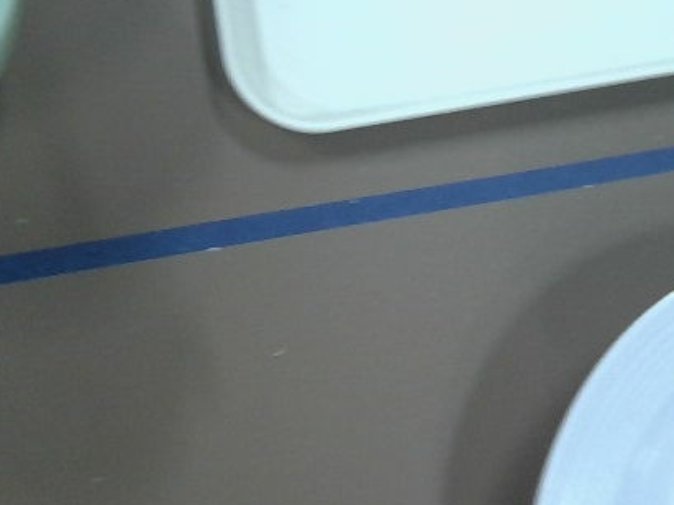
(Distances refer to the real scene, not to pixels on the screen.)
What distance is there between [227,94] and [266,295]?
0.260 ft

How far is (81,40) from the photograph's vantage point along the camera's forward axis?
28.8 cm

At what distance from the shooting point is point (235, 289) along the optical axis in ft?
0.935

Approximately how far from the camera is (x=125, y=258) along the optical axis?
28.0 cm

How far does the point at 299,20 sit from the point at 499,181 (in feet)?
0.335

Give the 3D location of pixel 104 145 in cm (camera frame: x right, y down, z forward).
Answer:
(-8.7, -4.0, 28.5)

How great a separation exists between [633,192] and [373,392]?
0.134m

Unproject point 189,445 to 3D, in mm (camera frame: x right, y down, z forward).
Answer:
(-53, 69, 275)

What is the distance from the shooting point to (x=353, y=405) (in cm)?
28.5

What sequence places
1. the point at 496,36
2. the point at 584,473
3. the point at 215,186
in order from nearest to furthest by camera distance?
the point at 584,473 < the point at 215,186 < the point at 496,36

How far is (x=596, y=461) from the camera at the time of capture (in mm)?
269

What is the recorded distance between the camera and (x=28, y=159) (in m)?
0.280

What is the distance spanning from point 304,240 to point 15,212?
0.343ft

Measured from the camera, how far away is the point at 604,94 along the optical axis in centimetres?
31.3

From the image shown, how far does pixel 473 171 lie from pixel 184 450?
0.499 feet

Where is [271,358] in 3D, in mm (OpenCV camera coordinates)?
(-24, 39, 284)

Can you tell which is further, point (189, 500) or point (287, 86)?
point (287, 86)

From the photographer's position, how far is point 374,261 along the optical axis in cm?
29.3

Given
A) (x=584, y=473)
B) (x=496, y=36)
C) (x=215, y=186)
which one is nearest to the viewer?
(x=584, y=473)

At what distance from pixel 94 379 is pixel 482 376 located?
0.143 meters

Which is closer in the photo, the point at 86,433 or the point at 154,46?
the point at 86,433

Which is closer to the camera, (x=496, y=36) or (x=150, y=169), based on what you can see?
(x=150, y=169)

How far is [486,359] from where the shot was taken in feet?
0.959
